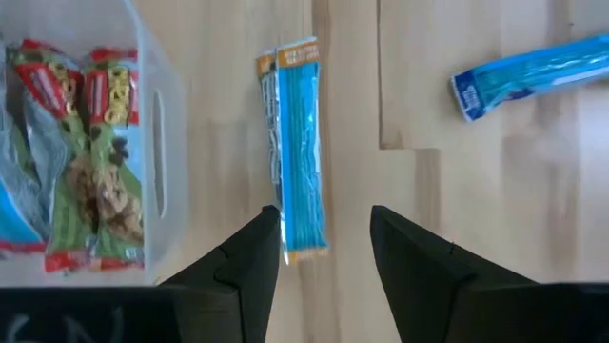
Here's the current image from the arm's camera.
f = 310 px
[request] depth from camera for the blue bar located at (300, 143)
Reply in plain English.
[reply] Roughly 18.5 centimetres from the viewpoint.
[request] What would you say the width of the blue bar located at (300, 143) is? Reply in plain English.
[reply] About 3.2 centimetres across.
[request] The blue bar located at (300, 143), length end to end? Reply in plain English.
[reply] That's around 13.1 centimetres.
